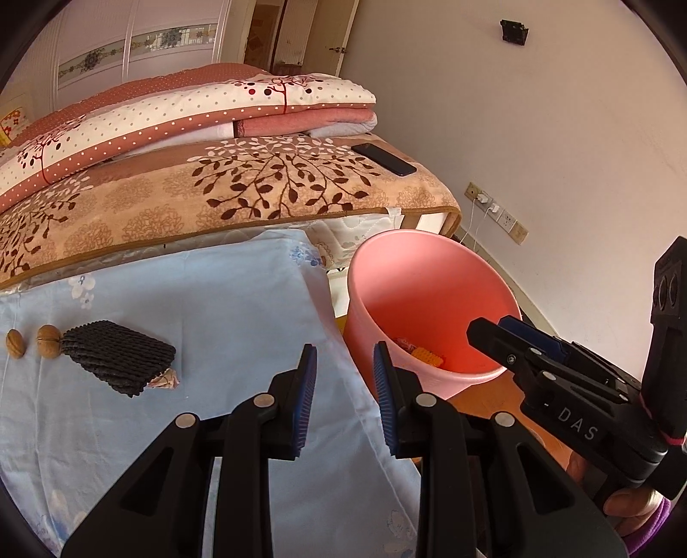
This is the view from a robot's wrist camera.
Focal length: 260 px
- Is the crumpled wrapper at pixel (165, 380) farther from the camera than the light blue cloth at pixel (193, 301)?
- No
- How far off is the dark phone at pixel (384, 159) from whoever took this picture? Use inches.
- Approx. 21.5 in
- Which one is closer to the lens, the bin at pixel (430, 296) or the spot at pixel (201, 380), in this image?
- The spot at pixel (201, 380)
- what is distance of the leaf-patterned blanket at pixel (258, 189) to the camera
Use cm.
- Approx. 38.7 cm
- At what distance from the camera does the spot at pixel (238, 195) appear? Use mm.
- Approx. 372 mm
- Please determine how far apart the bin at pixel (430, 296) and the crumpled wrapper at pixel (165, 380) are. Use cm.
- Approx. 36.7 cm
